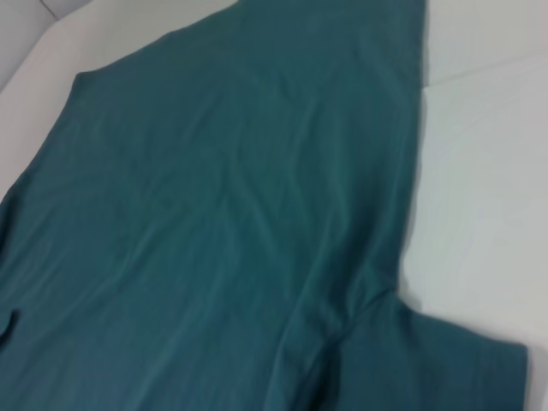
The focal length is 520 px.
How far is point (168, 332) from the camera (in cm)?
35.7
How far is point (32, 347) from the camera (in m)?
0.43
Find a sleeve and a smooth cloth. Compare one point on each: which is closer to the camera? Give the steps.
Sleeve: at (402, 360), depth ≈ 25.7 cm
Smooth cloth: at (202, 223), depth ≈ 41.2 cm
Comparison: 25.7 < 41.2
Answer: sleeve
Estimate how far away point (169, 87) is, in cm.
60.4
